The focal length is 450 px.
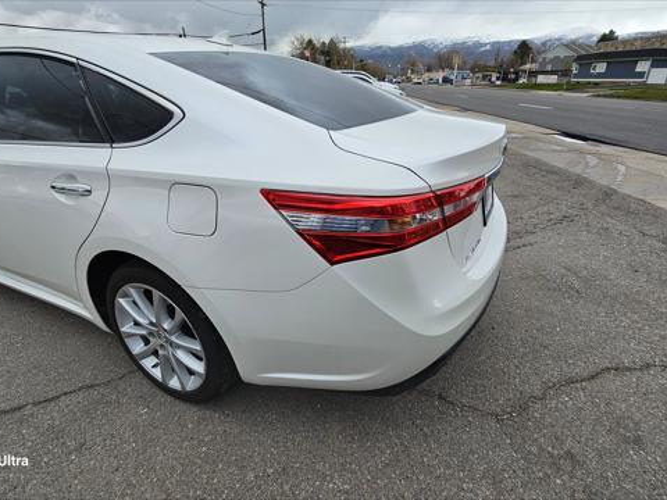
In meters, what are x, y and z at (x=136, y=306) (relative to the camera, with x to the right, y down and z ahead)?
(-0.91, 0.26, 2.09)

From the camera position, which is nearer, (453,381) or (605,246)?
(453,381)

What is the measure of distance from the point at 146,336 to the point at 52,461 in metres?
0.61

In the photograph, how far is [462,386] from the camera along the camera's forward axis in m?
2.22

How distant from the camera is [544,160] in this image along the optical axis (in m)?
7.29

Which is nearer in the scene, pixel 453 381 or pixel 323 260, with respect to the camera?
pixel 323 260

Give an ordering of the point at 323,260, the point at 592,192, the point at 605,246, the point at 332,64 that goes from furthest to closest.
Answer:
the point at 332,64, the point at 592,192, the point at 605,246, the point at 323,260

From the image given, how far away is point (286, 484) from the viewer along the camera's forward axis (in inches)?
69.5

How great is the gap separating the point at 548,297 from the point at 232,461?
89.5 inches

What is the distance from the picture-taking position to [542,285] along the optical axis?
3.20m

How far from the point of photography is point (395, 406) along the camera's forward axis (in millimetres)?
2120

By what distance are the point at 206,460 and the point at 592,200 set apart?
4.90 metres

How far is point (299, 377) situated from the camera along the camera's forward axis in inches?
68.3

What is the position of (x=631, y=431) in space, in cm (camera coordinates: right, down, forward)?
(130, 79, 196)

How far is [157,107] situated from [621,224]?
429 cm

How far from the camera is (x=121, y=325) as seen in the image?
7.28 feet

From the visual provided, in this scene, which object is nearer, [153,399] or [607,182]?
[153,399]

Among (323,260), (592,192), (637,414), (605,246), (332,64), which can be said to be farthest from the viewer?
(332,64)

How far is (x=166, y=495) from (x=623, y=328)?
2602mm

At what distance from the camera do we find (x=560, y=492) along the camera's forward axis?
169 cm

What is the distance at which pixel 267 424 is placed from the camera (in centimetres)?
204

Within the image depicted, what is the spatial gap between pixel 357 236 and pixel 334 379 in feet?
1.91

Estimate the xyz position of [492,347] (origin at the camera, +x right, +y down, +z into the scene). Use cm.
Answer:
(89, 54, 250)
